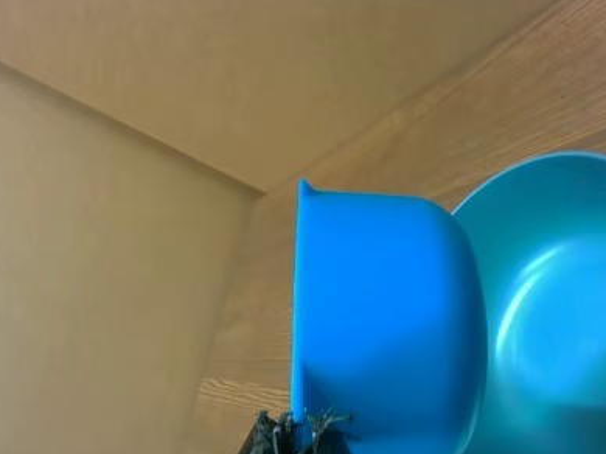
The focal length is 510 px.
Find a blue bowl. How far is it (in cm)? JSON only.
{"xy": [390, 321], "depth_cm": 10.7}
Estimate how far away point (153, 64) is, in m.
0.694
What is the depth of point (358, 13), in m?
0.527
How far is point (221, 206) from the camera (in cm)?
97.2
